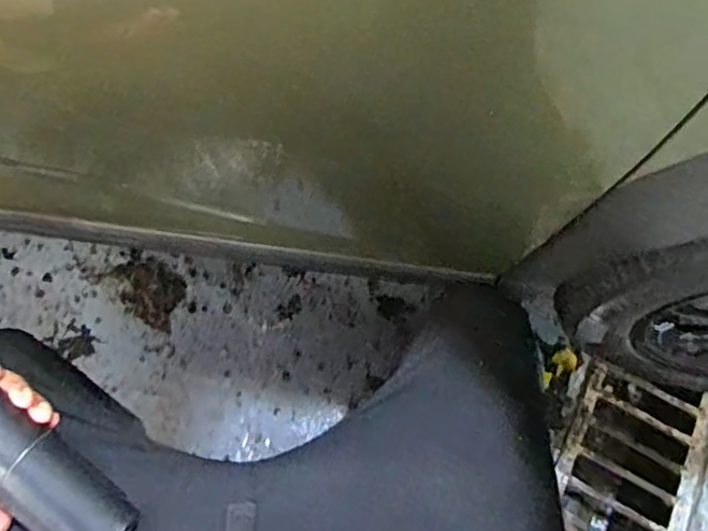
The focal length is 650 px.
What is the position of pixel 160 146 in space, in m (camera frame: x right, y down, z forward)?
(-0.353, -0.219, 1.164)

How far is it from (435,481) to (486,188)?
0.672 meters

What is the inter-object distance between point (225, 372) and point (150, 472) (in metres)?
0.467

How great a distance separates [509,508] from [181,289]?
658mm

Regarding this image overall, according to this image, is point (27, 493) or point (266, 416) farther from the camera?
point (266, 416)

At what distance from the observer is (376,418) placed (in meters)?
0.625

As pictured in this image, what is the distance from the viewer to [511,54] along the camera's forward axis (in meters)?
1.105

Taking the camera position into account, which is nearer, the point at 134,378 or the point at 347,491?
the point at 347,491

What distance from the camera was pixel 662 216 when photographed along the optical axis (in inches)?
25.60

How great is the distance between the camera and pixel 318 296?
1.105 metres

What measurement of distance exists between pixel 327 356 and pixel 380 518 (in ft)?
1.575

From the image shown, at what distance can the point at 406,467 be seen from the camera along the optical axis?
2.006 feet

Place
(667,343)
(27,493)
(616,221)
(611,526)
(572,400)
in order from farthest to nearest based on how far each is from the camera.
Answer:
(611,526) > (572,400) > (667,343) > (616,221) > (27,493)

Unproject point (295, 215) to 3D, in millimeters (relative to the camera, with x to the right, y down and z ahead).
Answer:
(-107, -95, 1182)

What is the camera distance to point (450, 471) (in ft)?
2.007

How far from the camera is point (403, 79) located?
1.170 meters

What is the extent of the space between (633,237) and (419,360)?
259 millimetres

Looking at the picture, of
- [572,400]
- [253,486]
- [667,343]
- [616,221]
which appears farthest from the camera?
[572,400]

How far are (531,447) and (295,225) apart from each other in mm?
652

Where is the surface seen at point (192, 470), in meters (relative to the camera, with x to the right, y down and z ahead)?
(-0.141, 0.175, 0.598)

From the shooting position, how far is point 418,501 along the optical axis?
0.602m

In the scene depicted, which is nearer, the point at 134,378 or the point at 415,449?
the point at 415,449

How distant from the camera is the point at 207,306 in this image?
1.082 meters
